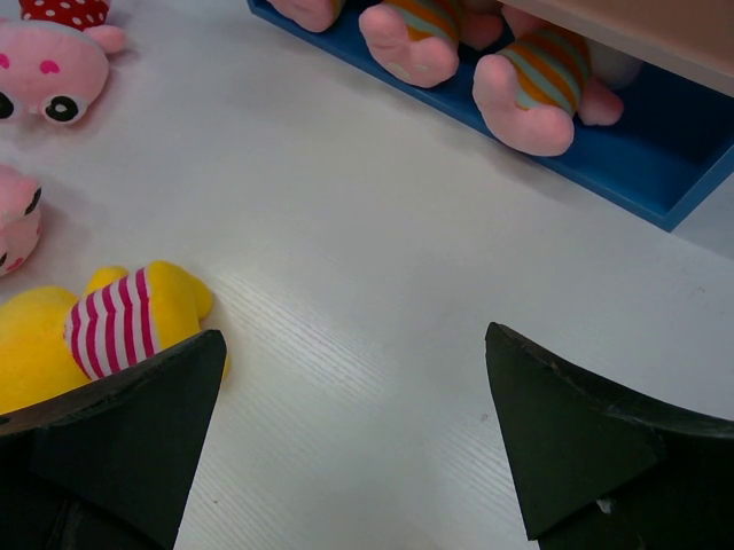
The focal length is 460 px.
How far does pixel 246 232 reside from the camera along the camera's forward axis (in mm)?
411

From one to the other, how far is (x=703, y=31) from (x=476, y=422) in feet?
0.938

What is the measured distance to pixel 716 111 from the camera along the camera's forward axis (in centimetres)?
39.1

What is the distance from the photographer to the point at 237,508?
1.041 feet

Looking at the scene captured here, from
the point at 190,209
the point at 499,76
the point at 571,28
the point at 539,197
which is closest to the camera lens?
the point at 571,28

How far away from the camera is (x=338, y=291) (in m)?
0.378

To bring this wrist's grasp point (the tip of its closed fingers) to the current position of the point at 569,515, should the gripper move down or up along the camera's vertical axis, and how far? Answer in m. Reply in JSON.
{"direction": "down", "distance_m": 0.026}

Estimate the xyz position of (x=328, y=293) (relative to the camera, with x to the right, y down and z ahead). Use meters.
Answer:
(-0.034, 0.013, 0.378)

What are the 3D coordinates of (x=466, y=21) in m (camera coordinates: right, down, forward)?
(0.087, -0.231, 0.404)

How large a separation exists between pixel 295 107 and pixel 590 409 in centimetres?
45.5

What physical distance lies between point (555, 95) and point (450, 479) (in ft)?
0.964

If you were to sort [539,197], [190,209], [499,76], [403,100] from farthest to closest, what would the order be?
[403,100], [190,209], [539,197], [499,76]

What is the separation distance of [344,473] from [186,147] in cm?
35.1

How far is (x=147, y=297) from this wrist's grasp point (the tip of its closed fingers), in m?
0.208

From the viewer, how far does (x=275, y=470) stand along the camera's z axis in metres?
0.325

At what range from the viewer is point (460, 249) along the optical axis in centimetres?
38.2

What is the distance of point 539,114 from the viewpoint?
341mm

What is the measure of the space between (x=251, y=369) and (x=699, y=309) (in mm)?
348

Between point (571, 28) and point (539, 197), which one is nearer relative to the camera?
point (571, 28)

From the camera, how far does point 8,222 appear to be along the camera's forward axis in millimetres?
369

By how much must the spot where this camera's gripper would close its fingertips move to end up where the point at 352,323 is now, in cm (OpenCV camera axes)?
(-0.8, 1.7, 21.6)

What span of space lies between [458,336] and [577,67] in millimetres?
234

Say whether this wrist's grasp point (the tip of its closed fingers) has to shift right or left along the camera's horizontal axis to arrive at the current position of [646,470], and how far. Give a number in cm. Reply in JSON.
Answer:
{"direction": "right", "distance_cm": 4.3}

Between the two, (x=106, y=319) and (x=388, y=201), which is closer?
(x=106, y=319)

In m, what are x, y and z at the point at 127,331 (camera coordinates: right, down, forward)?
(-0.159, 0.035, 0.296)

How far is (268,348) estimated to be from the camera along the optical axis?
363 millimetres
